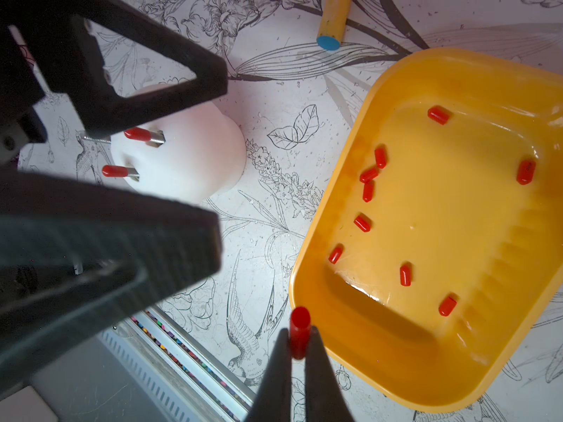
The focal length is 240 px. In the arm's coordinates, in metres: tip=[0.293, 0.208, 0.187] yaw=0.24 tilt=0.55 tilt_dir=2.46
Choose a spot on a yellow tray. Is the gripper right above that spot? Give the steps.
Yellow tray: at (492, 238)
Going straight down, the gripper lands at: (354, 250)
Gap right in the picture ≈ 0.123 m
Gap up in the picture ≈ 0.020 m
Picture right, in the arm's axes = (cos(yaw), sin(yaw)) = (cos(0.24), sin(0.24)) = (0.971, 0.238)
Picture up, in the arm's axes = (-sin(yaw), cos(yaw)) = (-0.238, 0.971)
Move = gap right * picture right + gap up * picture up = 0.123 * (0.971, 0.238) + 0.020 * (-0.238, 0.971) = (0.115, 0.049) m
Goal = tip + move = (0.293, 0.208) + (0.115, 0.049) = (0.408, 0.257) m
Distance to move = sqrt(0.115^2 + 0.049^2) = 0.125 m
Lined up (within 0.02 m)? 0.125 >= 0.02, so no
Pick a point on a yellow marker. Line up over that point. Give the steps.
Yellow marker: at (335, 16)
Going straight down, the gripper lands at: (354, 250)
Gap right in the picture ≈ -0.017 m
Gap up in the picture ≈ 0.219 m
Picture right, in the arm's axes = (cos(yaw), sin(yaw)) = (cos(0.24), sin(0.24)) = (0.971, 0.238)
Picture up, in the arm's axes = (-sin(yaw), cos(yaw)) = (-0.238, 0.971)
Move = gap right * picture right + gap up * picture up = -0.017 * (0.971, 0.238) + 0.219 * (-0.238, 0.971) = (-0.069, 0.209) m
Goal = tip + move = (0.293, 0.208) + (-0.069, 0.209) = (0.224, 0.417) m
Distance to move = sqrt((-0.069)^2 + 0.209^2) = 0.220 m
Lined up to begin with (within 0.02 m)? 0.220 >= 0.02, so no
